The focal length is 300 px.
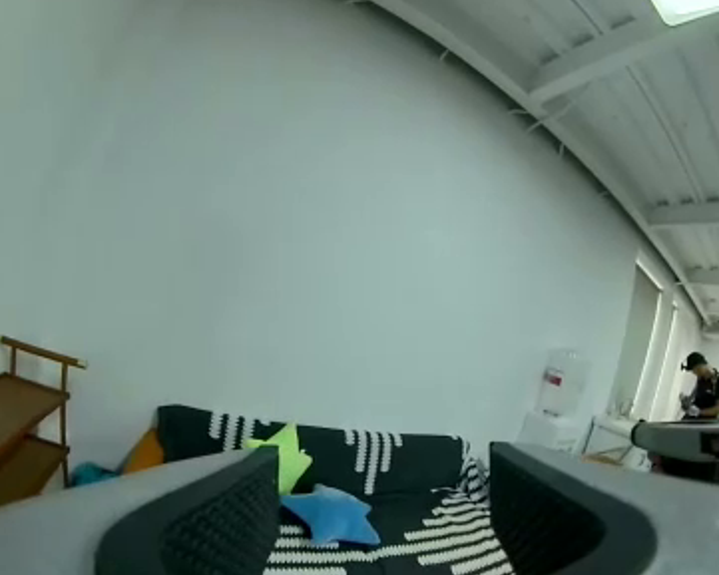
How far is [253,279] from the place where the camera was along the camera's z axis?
1208 mm

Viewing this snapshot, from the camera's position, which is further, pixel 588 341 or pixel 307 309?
pixel 588 341

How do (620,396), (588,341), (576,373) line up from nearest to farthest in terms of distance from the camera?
(576,373), (588,341), (620,396)

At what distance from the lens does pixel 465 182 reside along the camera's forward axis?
155.8 centimetres

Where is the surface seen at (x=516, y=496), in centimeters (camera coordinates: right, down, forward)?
(4.2, 5.8, 6.5)

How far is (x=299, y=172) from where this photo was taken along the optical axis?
1257 millimetres

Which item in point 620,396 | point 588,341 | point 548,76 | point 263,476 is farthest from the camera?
point 620,396

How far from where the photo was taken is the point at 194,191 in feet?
3.63

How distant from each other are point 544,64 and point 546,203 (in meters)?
0.92

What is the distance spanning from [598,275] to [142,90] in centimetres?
319.2

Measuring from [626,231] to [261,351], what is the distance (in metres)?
3.30

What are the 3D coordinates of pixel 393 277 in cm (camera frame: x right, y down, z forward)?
(16.1, -4.9, 142.7)

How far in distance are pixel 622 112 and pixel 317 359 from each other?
243.2 cm

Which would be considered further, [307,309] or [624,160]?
[624,160]

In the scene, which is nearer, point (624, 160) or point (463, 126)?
point (463, 126)

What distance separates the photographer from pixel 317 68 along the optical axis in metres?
1.25

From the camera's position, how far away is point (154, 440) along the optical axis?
0.97 metres

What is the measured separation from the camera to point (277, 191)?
1.23m

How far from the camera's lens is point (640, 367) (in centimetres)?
268.8

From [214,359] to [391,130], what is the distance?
4.356ft

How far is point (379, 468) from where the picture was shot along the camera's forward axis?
51.64 inches

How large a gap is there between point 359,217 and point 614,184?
7.113 ft

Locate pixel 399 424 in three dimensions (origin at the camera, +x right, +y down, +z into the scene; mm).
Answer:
(197, 716, 1456)
